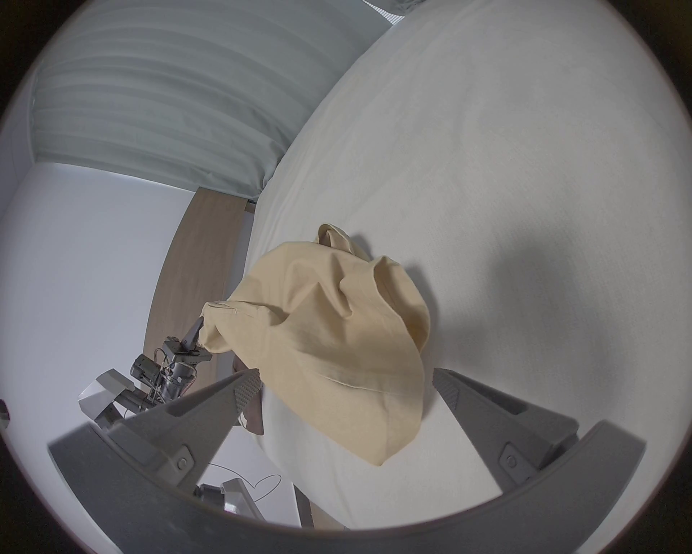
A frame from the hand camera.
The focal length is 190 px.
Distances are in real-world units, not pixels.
Euclidean the spot at pixel (473, 286)–the spot at pixel (183, 271) - 49 inches
true distance the spot at pixel (240, 127) to the spot at pixel (174, 274) - 36 inches
distance from camera to the spot at pixel (174, 274) - 32 inches
distance from camera to the spot at pixel (473, 286) - 5 inches
the spot at pixel (428, 354) depth value - 6 inches
